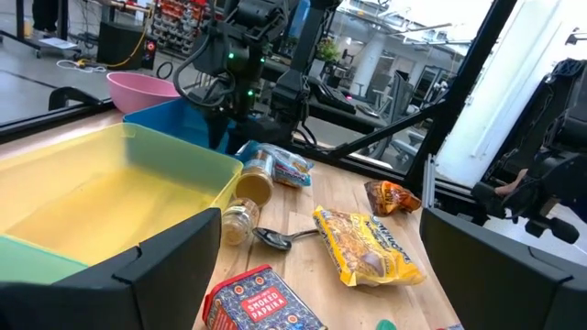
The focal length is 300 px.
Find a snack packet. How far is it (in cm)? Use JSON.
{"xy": [390, 197], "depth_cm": 60.2}
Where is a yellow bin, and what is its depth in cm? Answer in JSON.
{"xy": [101, 189], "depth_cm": 37.5}
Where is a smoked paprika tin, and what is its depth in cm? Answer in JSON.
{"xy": [251, 302], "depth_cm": 23.9}
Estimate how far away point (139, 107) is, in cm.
58.7
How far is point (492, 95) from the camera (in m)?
3.934
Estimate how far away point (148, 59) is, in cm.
401.5
